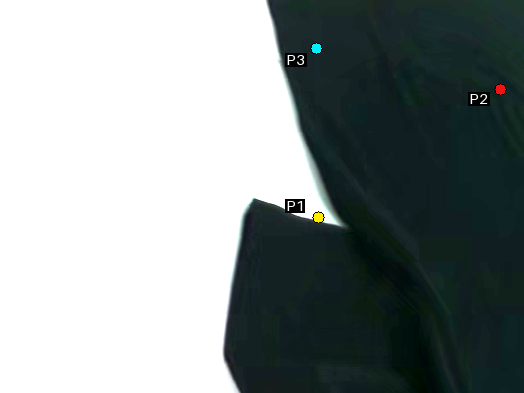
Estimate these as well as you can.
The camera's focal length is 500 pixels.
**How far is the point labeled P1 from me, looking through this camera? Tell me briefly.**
0.292 m.

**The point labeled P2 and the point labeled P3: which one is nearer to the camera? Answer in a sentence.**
The closer one is the point labeled P3.

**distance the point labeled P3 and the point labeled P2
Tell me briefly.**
Estimated: 0.207 m.

